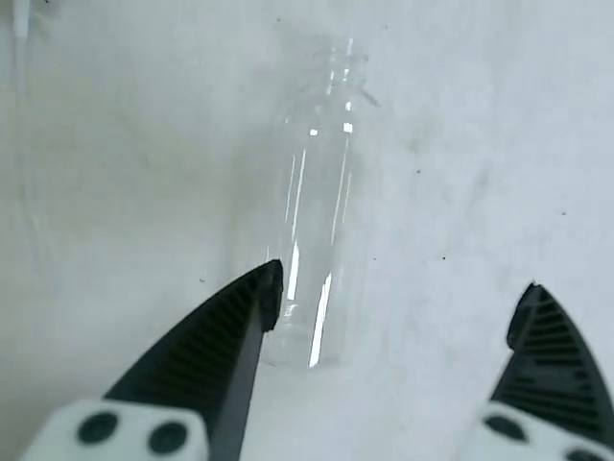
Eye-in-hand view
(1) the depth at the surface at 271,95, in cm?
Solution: ~17.6 centimeters.
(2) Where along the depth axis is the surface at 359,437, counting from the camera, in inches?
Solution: ~7.9 inches.
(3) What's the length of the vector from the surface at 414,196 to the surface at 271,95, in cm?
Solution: ~7.3 centimeters.
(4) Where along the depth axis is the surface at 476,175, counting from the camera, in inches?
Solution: ~7.3 inches.
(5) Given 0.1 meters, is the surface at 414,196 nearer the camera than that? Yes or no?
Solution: No.
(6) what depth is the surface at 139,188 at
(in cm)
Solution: ~18.3 centimeters.
